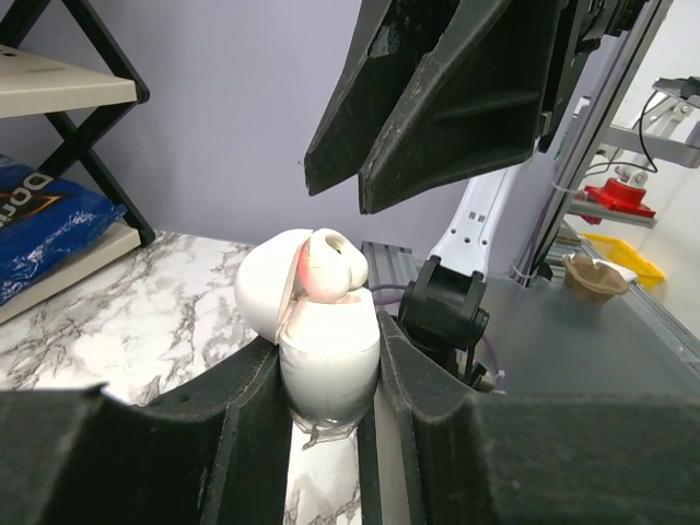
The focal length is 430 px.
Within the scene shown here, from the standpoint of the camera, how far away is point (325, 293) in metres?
0.121

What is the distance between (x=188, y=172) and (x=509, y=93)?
0.622 metres

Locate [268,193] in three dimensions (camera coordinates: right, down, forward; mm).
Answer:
(-139, -123, 705)

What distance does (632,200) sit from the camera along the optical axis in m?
1.245

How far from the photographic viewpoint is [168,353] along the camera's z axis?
46.9 cm

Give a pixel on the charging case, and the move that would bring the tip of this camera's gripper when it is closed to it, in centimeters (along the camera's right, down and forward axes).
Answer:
(328, 349), offset (0.1, -0.1, -5.5)

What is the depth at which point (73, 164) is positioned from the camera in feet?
1.974

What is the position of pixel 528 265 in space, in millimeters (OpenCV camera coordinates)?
(317, -4, 770)

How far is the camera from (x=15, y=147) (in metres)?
0.633

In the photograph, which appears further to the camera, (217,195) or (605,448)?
(217,195)

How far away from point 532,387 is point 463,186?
34.0 centimetres

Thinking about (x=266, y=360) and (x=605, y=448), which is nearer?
(x=605, y=448)

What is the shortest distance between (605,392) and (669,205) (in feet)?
8.766

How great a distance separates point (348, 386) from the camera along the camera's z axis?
0.096m

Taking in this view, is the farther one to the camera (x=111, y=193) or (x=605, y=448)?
(x=111, y=193)

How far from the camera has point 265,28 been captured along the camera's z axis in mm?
581

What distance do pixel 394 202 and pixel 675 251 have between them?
3066 millimetres

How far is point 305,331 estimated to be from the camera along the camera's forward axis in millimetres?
100
